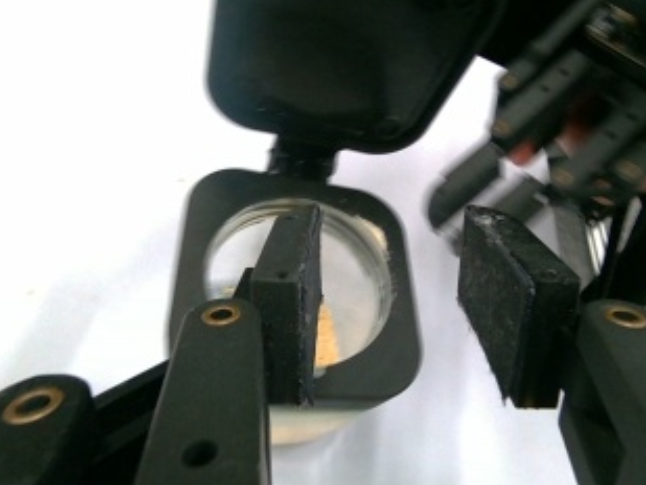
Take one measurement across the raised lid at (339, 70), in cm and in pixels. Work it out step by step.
Real span: about 7.6 cm
Endpoints: (208, 70), (465, 70)
Span in the image = 465 - 208 = 257 px
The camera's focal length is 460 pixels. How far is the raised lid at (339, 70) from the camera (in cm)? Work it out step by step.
Distance = focal length * real span / span in the image = 460 * 7.6 / 257 = 13.6 cm
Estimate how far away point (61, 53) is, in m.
0.26
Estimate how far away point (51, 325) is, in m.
0.18
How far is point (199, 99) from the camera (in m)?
0.27
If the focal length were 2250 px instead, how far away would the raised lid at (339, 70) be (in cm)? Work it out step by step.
Distance = focal length * real span / span in the image = 2250 * 7.6 / 257 = 66.5 cm
